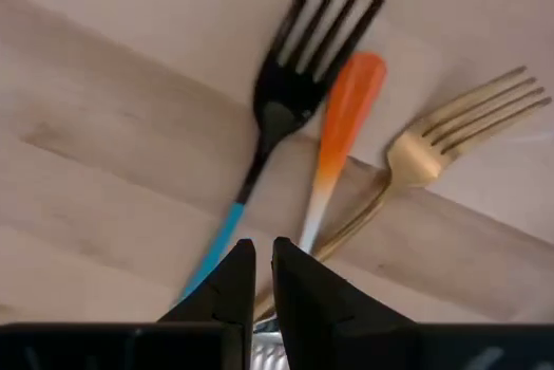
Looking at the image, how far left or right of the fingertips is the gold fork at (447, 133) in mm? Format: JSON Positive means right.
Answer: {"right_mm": 67}
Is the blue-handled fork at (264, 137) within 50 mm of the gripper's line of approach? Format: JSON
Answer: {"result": true}
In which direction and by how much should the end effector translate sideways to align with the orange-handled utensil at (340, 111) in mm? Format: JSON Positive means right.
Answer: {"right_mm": 27}
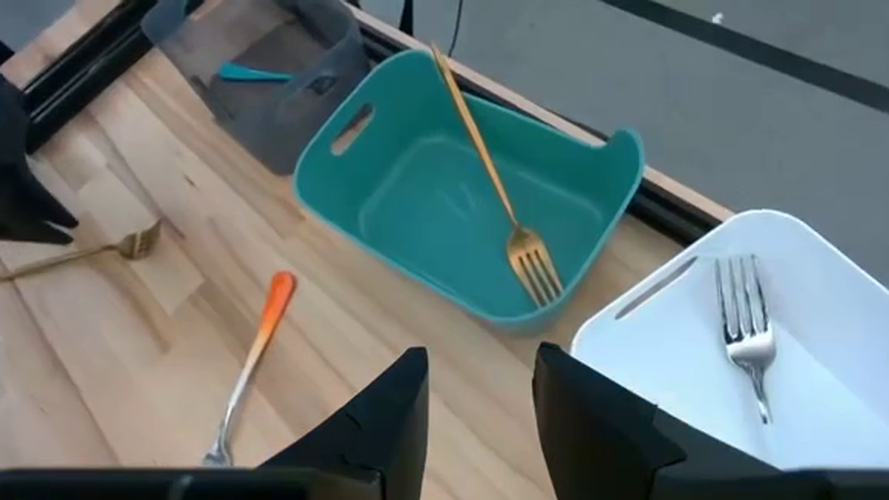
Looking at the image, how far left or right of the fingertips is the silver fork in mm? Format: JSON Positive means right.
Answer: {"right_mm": 167}
